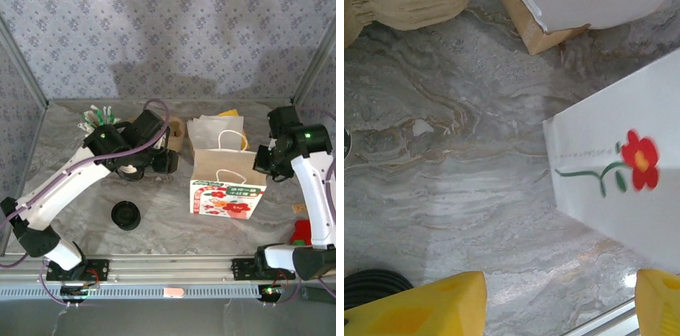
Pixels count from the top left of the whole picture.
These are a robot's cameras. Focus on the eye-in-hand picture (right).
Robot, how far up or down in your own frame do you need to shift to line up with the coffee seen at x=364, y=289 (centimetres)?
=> 13.7 cm down
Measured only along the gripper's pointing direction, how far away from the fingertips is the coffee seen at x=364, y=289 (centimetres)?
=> Approx. 12.6 cm
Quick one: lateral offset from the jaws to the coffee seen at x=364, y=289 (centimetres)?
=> 16.8 cm to the left
